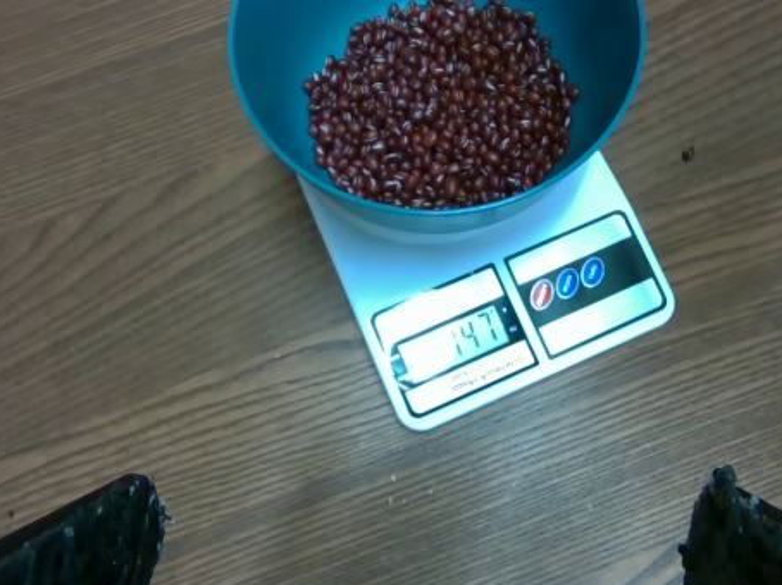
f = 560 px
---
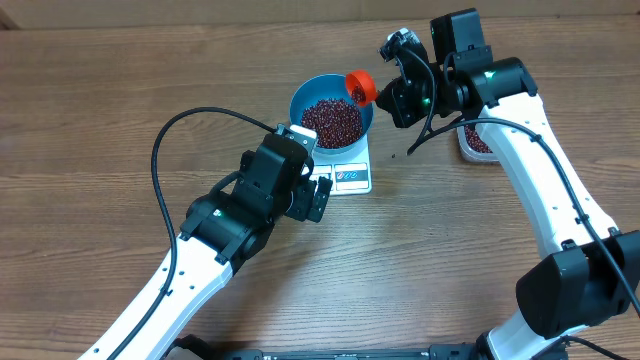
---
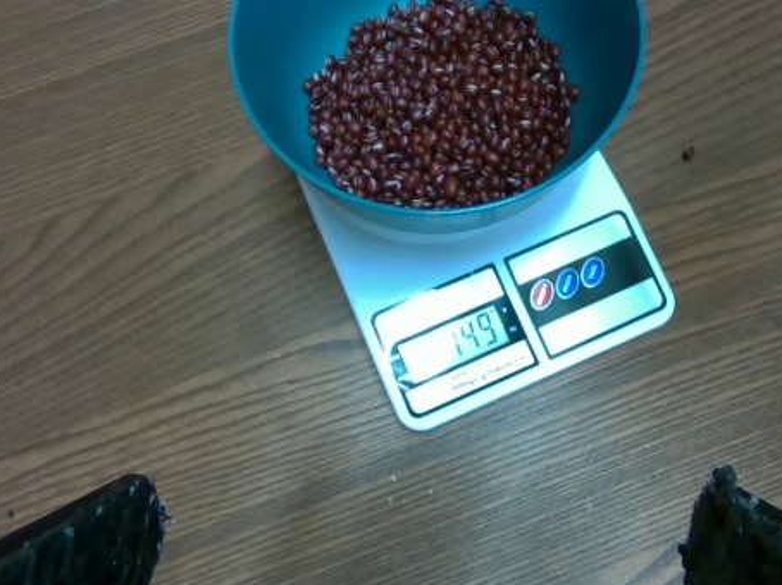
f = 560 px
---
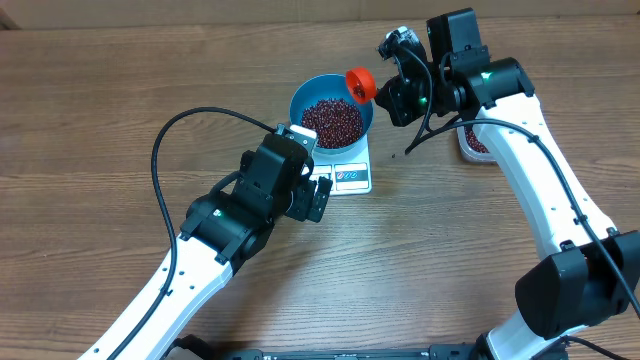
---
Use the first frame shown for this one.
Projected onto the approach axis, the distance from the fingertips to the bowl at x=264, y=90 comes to 18 centimetres.
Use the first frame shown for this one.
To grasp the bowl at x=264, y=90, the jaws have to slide left.
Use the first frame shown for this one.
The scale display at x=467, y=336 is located 19 centimetres from the end effector's fingertips.
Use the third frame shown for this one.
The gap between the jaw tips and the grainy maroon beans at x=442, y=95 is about 22 centimetres.
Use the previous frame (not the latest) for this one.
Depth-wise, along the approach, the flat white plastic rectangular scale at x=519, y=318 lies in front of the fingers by 18 centimetres.
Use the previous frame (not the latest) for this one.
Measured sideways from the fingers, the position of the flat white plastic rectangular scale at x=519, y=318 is 4 centimetres to the right.
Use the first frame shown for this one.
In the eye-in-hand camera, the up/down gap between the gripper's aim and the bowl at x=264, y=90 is 5 centimetres up.
